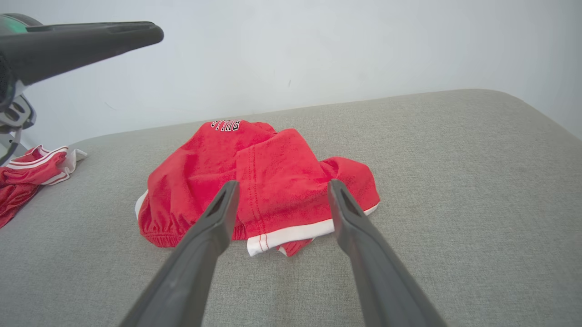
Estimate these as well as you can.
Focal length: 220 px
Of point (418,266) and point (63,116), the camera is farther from point (63,116).
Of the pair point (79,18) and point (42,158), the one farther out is point (79,18).
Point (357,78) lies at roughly 54.7 centimeters from the camera.
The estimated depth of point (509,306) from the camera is 15.2 centimeters.
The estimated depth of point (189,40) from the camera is 53.0 centimeters.
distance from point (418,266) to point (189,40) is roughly 62.4 centimeters
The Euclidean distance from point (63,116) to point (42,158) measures 46.7 centimeters.
